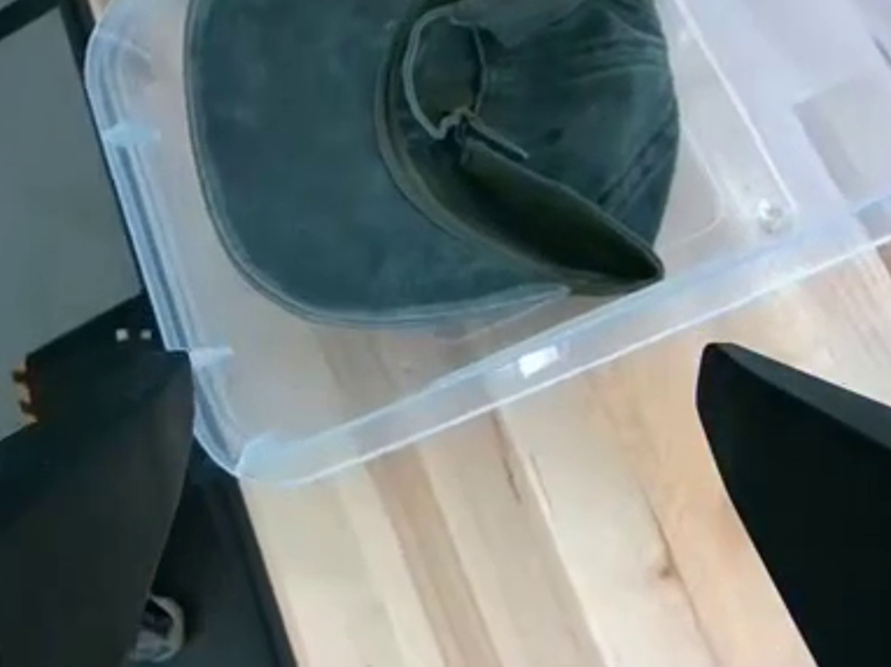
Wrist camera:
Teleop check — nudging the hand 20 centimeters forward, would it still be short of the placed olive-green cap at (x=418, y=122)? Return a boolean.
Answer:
False
